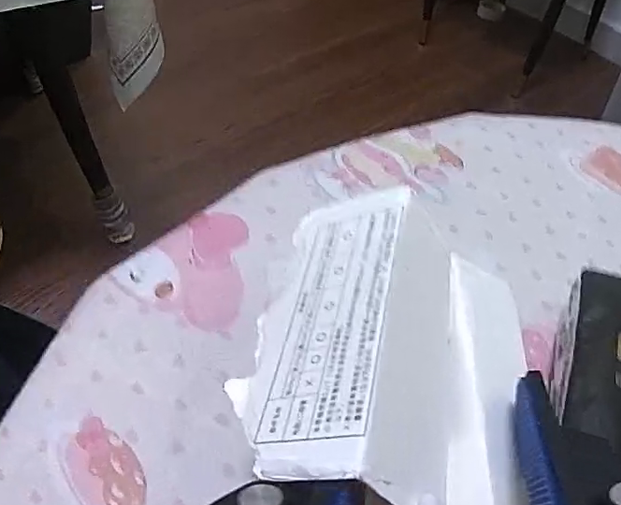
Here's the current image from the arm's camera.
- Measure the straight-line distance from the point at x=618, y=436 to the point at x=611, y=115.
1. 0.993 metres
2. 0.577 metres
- 1
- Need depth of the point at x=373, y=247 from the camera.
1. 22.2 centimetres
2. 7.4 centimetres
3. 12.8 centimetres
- 3
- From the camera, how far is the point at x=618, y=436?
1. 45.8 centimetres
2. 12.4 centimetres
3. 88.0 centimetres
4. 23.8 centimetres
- 2
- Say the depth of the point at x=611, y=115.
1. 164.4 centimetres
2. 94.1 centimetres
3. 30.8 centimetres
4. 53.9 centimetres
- 2
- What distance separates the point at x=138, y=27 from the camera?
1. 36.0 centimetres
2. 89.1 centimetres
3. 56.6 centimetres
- 3
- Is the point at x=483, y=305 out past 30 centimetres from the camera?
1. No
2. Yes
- 1
